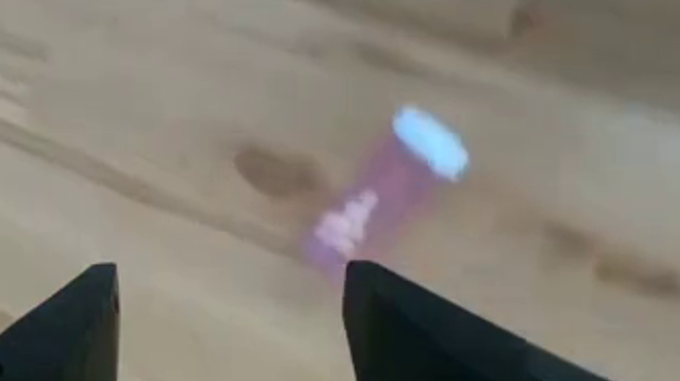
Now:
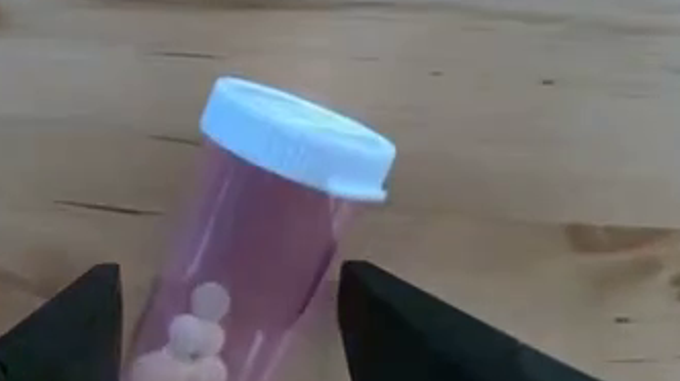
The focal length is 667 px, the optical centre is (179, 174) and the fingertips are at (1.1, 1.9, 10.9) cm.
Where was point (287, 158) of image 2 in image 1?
[422, 151]
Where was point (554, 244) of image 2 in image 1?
[535, 227]
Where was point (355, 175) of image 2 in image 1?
[445, 167]
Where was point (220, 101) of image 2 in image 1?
[402, 116]
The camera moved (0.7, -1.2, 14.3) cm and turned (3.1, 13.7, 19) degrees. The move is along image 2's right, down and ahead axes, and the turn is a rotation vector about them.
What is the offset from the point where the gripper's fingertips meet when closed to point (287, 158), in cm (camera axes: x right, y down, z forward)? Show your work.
Same point in image 1: (422, 151)
Lens distortion: small
Without the rotation = (422, 151) rotated by (-3.1, -13.7, -19) degrees = (242, 139)
Disparity in x = 242 - 287 = -45 px
Pixels from centre = 242 - 179 = 63 px
Depth = (focal length × move right - pixels from centre × move ahead) / disparity = (667 × 0.7 - 63 × 14.3) / (-45) = (466.9 - 900.9) / (-45) = -434 / (-45) = 9.6 cm
Right of the camera = (x - centre x) × depth / focal length = (287 - 179) × 9.6 / 667 = 1.6 cm
Down from the camera = (y - centre y) × depth / focal length = (158 - 174) × 9.6 / 667 = -0.2 cm
Offset = (right, down, depth) - fingertips = (1.6, -0.2, 9.6) - (1.1, 1.9, 10.9) = (0.5, -2.1, -1.3) cm
Would the fingertips close on that exact spot? no
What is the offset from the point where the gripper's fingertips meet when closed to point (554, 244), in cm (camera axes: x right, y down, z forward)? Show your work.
Same point in image 1: (535, 227)
Lens distortion: small
Without the rotation = (535, 227) rotated by (-3.1, -13.7, -19) degrees = (357, 173)
Disparity in x = 357 - 554 = -197 px
Pixels from centre = 357 - 179 = 178 px
Depth = (focal length × move right - pixels from centre × move ahead) / disparity = (667 × 0.7 - 178 × 14.3) / (-197) = (466.9 - 2545.4) / (-197) = -2078.5 / (-197) = 10.6 cm
Right of the camera = (x - centre x) × depth / focal length = (554 - 179) × 10.6 / 667 = 6.0 cm
Down from the camera = (y - centre y) × depth / focal length = (244 - 174) × 10.6 / 667 = 1.1 cm
Offset = (right, down, depth) - fingertips = (6.0, 1.1, 10.6) - (1.1, 1.9, 10.9) = (4.9, -0.8, -0.3) cm
Would the fingertips close on that exact spot? maybe
